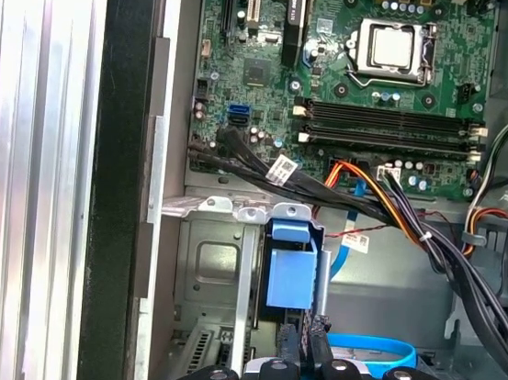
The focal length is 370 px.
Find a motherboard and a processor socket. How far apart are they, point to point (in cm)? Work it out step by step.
Motherboard: at (363, 69), depth: about 29.8 cm
Processor socket: at (389, 51), depth: about 29.7 cm
Gap across the image: about 2.6 cm
Depth gap = 29.8 - 29.7 = 0.1 cm
Distance = sqrt(gap across the image^2 + depth gap^2) = sqrt(2.6^2 + 0.1^2) = 2.6 cm
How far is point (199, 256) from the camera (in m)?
0.32
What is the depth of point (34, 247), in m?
0.32
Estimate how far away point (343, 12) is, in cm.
29.9
